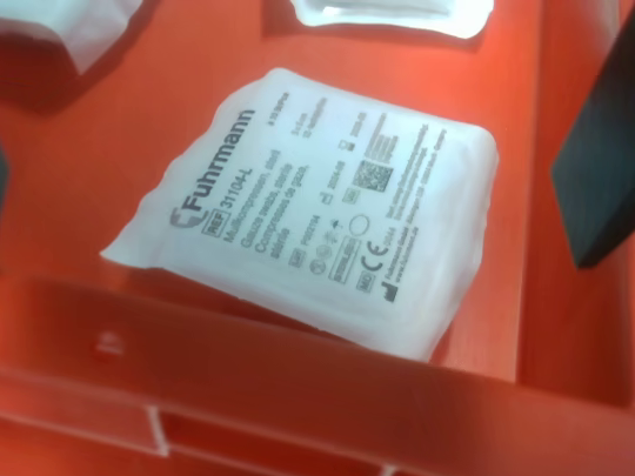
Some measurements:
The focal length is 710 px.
I'm wondering whether the white printed bandage pouch at pixel <325, 205> is less wide than 20 cm. (Y/N)
Answer: Y
